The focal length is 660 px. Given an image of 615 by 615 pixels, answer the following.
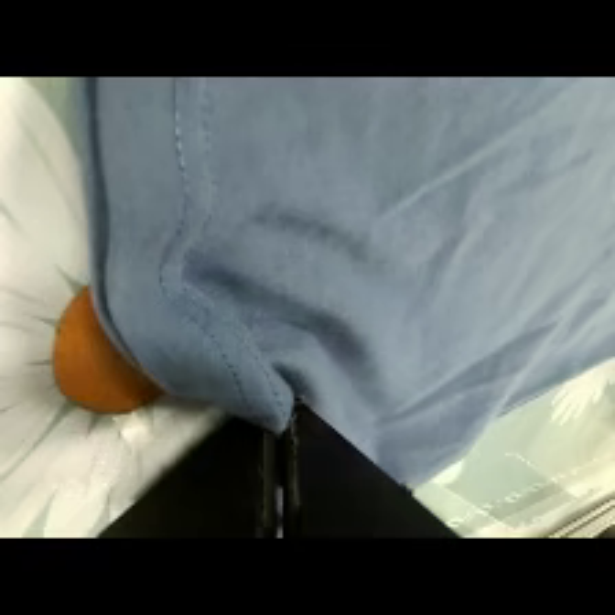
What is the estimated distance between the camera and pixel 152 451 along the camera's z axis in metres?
0.159

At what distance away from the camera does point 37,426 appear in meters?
0.134

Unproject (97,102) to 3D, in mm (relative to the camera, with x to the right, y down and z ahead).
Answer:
(-31, -36, 109)

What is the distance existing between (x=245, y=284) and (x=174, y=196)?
0.098 feet

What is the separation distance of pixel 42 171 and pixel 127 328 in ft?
0.115

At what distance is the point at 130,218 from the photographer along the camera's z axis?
124 mm

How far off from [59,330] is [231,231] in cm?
4.1

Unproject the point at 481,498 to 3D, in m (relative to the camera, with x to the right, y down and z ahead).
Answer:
(0.107, 0.098, 0.359)

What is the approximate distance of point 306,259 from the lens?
0.521 feet

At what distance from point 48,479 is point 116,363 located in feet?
0.104

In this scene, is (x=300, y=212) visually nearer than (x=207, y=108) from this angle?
No

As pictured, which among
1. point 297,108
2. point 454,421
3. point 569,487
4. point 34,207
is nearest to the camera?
point 34,207

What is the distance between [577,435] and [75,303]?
383 mm

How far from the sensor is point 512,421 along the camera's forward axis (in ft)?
1.076

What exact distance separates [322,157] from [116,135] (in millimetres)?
51

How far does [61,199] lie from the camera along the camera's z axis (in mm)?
113

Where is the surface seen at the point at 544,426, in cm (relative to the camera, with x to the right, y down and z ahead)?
(14.5, 6.1, 36.9)

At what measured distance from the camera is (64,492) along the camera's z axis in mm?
148

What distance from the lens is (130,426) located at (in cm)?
15.0

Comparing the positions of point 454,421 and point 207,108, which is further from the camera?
point 454,421

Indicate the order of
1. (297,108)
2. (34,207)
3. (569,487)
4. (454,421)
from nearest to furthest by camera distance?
1. (34,207)
2. (297,108)
3. (454,421)
4. (569,487)

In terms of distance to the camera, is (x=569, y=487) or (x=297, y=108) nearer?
(x=297, y=108)

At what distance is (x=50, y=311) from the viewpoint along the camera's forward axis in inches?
4.84
